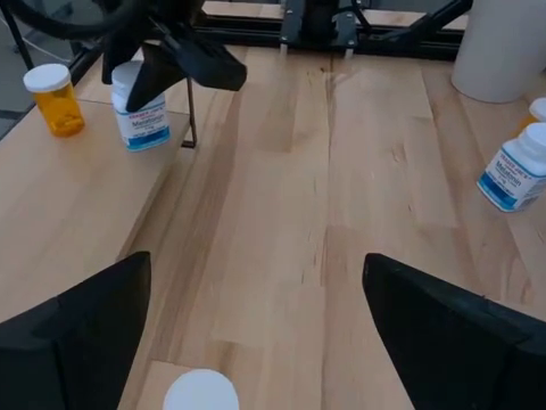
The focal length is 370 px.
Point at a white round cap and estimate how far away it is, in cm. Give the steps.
Pixel: (201, 391)
Opposite edges: (168, 389), (234, 389)
Span in the image = 234 - 168 = 66 px
Actual span ≈ 4.0 cm
Depth = focal length × actual span / span in the image = 370 × 4.0 / 66 = 22.4 cm
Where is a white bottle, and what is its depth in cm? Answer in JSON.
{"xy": [526, 166], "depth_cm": 35.2}
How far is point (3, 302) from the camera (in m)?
0.282
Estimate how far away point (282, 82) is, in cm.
56.4
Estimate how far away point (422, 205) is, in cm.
40.1
